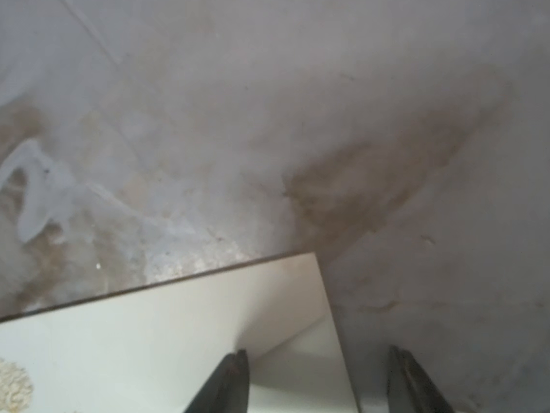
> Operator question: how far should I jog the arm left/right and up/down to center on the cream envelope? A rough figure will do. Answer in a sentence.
The offset is 7 centimeters left and 1 centimeter down.
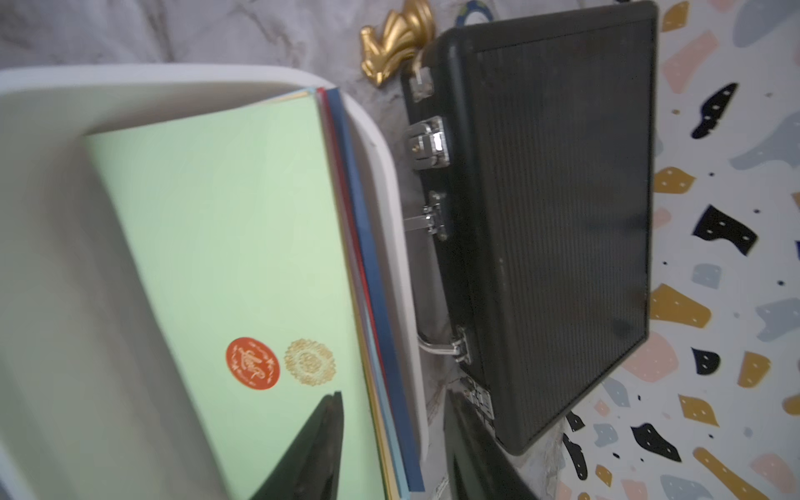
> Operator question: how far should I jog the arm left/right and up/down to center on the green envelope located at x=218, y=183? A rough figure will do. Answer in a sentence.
The offset is 7 centimeters left and 6 centimeters up.
